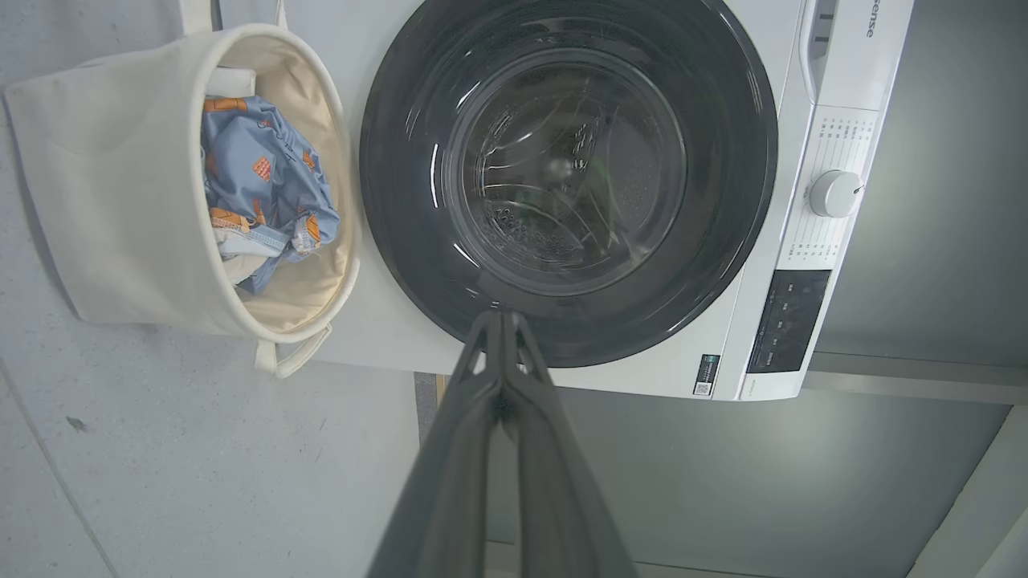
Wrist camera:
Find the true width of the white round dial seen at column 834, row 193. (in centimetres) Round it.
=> For the white round dial seen at column 834, row 193, the width is 5 centimetres.
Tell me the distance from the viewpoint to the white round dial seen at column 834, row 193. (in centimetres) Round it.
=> The depth of the white round dial seen at column 834, row 193 is 42 centimetres.
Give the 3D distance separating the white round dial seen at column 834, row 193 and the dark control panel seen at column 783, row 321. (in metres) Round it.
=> A string stretched from the white round dial seen at column 834, row 193 to the dark control panel seen at column 783, row 321 would measure 0.17 metres.
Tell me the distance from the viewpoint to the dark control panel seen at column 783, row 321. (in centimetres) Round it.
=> The camera is separated from the dark control panel seen at column 783, row 321 by 50 centimetres.
